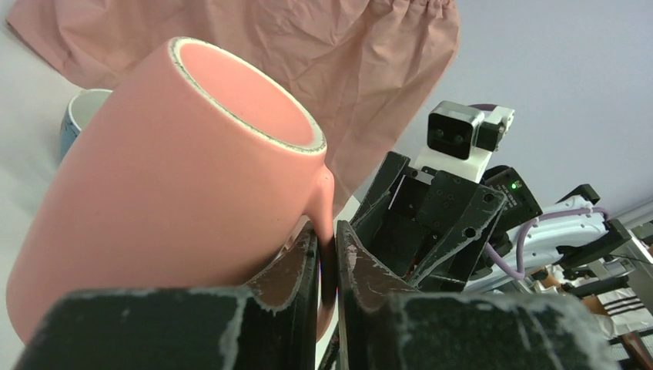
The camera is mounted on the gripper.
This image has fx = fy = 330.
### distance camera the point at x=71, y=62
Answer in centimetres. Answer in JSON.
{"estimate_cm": 44.6}

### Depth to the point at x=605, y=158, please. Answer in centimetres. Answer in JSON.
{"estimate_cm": 67.7}

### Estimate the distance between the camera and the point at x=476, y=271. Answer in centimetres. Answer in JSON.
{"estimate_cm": 38.7}

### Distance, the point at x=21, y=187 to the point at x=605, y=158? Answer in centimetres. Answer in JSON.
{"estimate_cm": 94.8}

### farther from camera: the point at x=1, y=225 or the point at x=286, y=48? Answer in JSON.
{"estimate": "point at x=286, y=48"}

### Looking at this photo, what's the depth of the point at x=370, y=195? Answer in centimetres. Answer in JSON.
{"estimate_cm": 28.3}

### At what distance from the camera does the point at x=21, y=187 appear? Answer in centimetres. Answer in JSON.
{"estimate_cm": 34.0}

